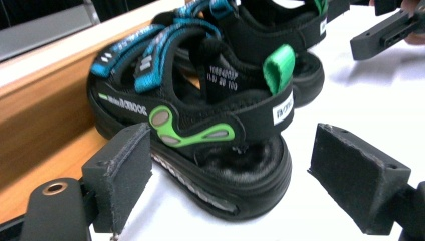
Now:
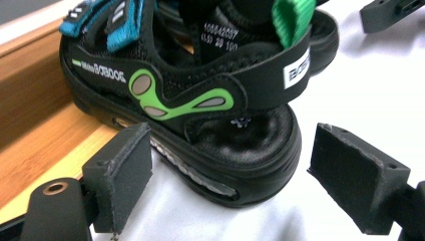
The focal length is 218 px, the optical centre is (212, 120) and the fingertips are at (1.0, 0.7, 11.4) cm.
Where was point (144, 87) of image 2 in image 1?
[163, 120]
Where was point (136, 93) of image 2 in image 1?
[155, 125]
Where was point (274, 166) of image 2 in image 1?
[268, 185]
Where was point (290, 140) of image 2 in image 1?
[281, 163]
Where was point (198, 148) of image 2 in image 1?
[205, 169]
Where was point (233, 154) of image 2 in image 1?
[233, 175]
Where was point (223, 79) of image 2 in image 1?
[226, 116]
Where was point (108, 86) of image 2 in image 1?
[130, 118]
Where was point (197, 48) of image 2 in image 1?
[203, 85]
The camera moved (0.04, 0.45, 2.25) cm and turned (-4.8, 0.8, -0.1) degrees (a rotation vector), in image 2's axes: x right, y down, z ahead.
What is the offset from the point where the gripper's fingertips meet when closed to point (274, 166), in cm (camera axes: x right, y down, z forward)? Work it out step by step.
Same point in image 1: (268, 185)
Lens distortion: small
With the camera's turn undone = (268, 185) rotated by (4.8, -0.8, 0.1) degrees = (264, 165)
Shift in x = 264 - 274 = -10 px
Pixels from centre = 264 - 212 = 52 px
Depth = (focal length * move right - pixels from centre * move ahead) / shift = (218 * 0.04 - 52 * 2.25) / (-10) = (8.72 - 117) / (-10) = -108.28 / (-10) = 10.8 cm
Right of the camera = (x - centre x) * depth / focal length = (274 - 212) * 10.8 / 218 = 3.1 cm
Down from the camera = (y - centre y) * depth / focal length = (166 - 120) * 10.8 / 218 = 2.3 cm
From the fingertips = (right, down, depth) - fingertips = (3.1, 2.3, 10.8) - (1.0, 0.7, 11.4) = (2.1, 1.6, -0.6) cm
Is that point where the fingertips would close? maybe
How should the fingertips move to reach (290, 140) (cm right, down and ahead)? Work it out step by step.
Same point in image 1: (281, 163)
Lens distortion: small
With the camera's turn undone = (281, 163) rotated by (4.8, -0.8, 0.1) degrees = (277, 144)
Shift in x = 277 - 290 = -13 px
Pixels from centre = 277 - 212 = 65 px
Depth = (focal length * move right - pixels from centre * move ahead) / shift = (218 * 0.04 - 65 * 2.25) / (-13) = (8.72 - 146.25) / (-13) = -137.53 / (-13) = 10.6 cm
Right of the camera = (x - centre x) * depth / focal length = (290 - 212) * 10.6 / 218 = 3.8 cm
Down from the camera = (y - centre y) * depth / focal length = (140 - 120) * 10.6 / 218 = 1.0 cm
From the fingertips = (right, down, depth) - fingertips = (3.8, 1.0, 10.6) - (1.0, 0.7, 11.4) = (2.8, 0.3, -0.8) cm
Is that point where the fingertips would close? maybe
